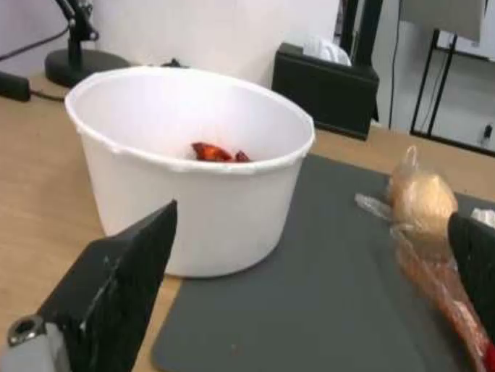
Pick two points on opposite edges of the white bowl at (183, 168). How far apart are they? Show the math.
True size ≈ 17.7 cm
Opposite edges: (78, 132), (288, 205)
Size in pixels = √((288 - 78)² + (205 - 132)²) = 222 px
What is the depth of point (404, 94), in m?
2.96
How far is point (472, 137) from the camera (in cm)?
301.3
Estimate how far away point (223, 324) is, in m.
0.28
